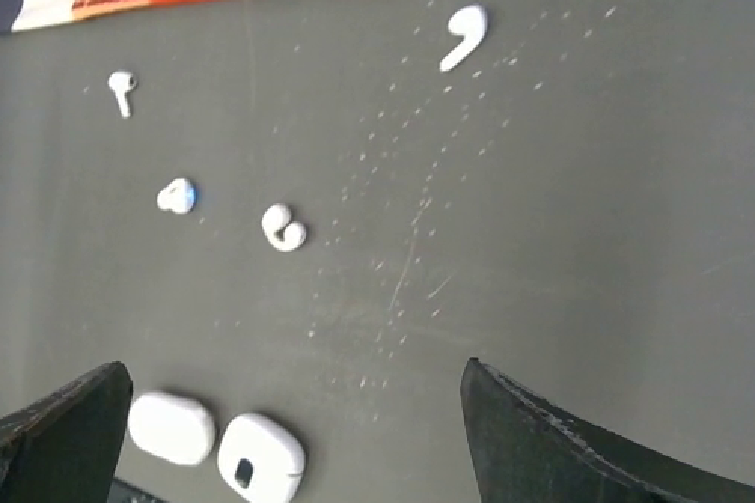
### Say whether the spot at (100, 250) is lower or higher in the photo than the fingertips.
higher

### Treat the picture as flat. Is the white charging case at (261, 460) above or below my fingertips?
below

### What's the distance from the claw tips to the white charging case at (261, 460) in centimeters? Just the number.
19.5

